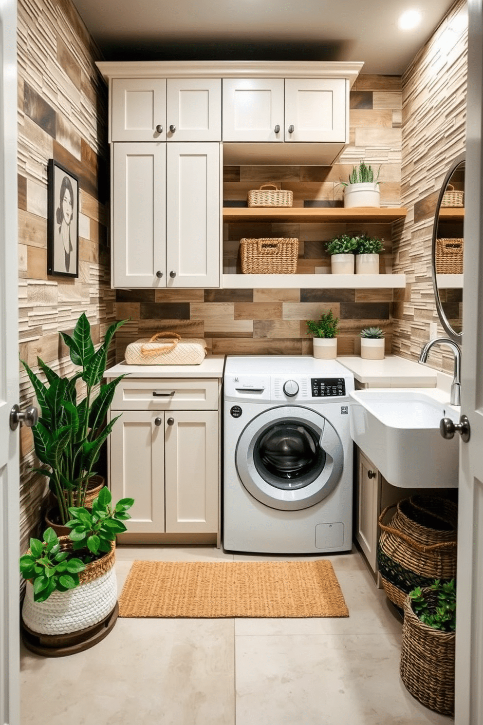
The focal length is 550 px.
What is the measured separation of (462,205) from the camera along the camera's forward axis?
2221mm

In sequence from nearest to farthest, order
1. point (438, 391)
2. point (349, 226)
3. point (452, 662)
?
point (452, 662) → point (438, 391) → point (349, 226)

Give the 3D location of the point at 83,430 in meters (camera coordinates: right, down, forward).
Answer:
(-0.63, 0.27, 2.19)

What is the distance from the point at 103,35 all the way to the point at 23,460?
2.22 meters

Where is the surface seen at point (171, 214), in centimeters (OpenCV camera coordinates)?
(-38, -80, 295)

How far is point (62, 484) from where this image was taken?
83.9 inches

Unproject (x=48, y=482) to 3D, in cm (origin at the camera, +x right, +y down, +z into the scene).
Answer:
(-82, 51, 233)

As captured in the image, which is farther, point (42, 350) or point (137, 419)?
point (137, 419)

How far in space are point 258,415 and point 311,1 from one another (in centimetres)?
194

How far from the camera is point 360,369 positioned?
2789 millimetres

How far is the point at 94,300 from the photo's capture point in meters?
2.96

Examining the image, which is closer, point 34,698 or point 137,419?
point 34,698

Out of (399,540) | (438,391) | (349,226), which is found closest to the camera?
(399,540)

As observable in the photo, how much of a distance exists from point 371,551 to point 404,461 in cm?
83

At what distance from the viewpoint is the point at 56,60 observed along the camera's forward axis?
7.63ft

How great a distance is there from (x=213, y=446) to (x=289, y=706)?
1258 millimetres

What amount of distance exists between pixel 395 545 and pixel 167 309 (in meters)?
1.96

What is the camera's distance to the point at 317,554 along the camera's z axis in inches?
108

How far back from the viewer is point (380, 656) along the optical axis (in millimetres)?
1978

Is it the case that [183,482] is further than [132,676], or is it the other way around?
[183,482]

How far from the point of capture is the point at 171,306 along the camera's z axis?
3385mm

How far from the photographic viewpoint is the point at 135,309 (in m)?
3.39

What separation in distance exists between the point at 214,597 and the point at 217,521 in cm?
47
